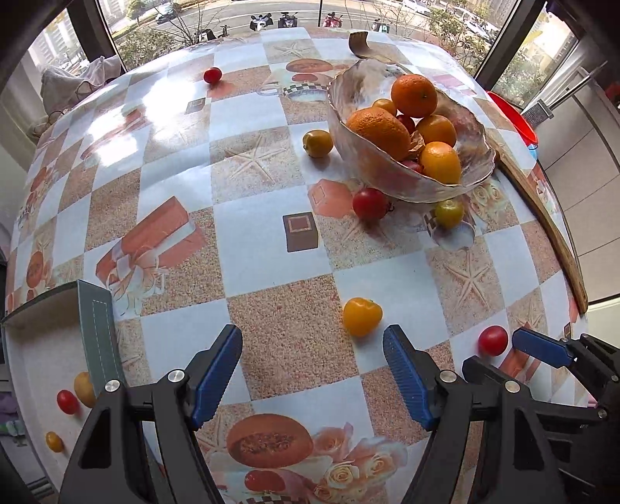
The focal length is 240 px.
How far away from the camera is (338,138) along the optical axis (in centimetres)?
12.9

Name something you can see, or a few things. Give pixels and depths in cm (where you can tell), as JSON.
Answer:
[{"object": "yellow tomato", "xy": [362, 316], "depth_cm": 12.0}, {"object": "red tomato", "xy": [213, 75], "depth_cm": 17.6}, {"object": "grey tray", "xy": [97, 325]}]

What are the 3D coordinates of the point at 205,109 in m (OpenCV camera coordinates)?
(-0.101, -0.146, 0.174)

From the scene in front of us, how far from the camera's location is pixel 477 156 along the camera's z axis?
0.135 meters

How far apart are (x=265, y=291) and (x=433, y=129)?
16.7 centimetres

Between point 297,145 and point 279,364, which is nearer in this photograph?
point 279,364

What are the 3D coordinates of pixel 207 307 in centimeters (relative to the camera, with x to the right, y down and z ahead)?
(-6.2, 2.5, 13.2)

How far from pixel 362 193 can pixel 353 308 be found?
6.8 centimetres

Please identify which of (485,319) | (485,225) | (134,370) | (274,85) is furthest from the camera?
(274,85)

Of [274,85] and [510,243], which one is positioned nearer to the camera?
[510,243]

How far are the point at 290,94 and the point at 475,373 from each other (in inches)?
10.48

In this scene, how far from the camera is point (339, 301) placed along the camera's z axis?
13.8 cm

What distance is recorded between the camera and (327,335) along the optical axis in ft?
0.433

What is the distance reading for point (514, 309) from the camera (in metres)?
0.143

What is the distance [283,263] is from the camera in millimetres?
141

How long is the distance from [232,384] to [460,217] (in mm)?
181

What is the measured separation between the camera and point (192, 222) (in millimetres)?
145

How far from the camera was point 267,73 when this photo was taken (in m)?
0.192
